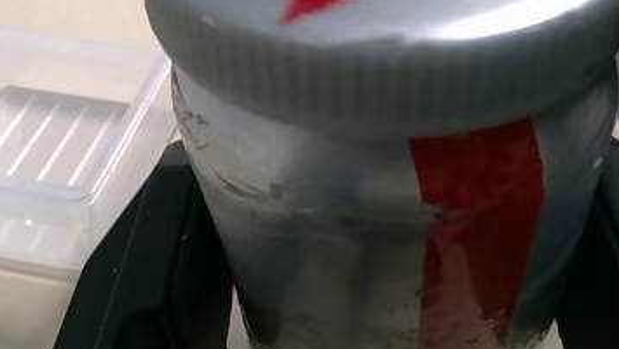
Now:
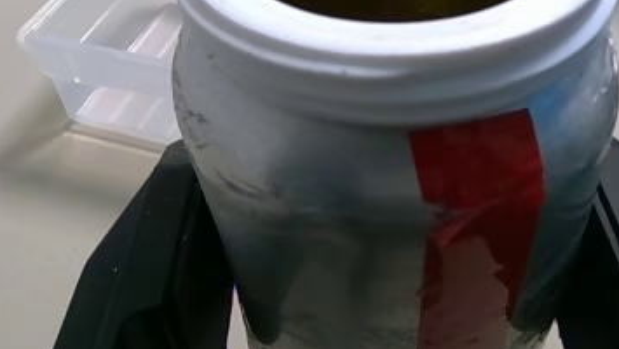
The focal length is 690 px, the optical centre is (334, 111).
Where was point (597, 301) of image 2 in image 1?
on the gripper
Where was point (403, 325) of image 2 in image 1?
on the gripper
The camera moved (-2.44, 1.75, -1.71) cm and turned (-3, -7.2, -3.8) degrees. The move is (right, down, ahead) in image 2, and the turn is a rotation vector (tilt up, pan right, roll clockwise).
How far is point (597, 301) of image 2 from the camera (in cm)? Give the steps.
Same point in image 1: it moves with the camera, so can't triangulate
Depth ≈ 8.7 cm
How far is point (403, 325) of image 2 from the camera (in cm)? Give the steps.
Same point in image 1: it moves with the camera, so can't triangulate
Depth ≈ 7.9 cm
